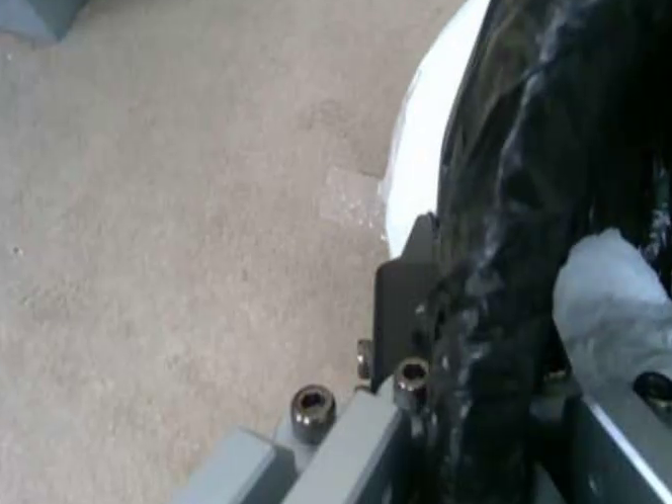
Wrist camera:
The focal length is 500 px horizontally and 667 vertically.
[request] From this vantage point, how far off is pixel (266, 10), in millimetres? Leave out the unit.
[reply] 588
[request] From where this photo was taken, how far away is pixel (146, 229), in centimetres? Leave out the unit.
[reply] 52.5
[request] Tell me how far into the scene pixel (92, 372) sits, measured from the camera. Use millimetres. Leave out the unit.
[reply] 484
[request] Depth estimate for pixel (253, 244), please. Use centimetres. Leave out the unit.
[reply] 49.4
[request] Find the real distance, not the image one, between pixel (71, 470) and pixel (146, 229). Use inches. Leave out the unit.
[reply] 7.1
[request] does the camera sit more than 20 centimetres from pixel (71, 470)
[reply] yes
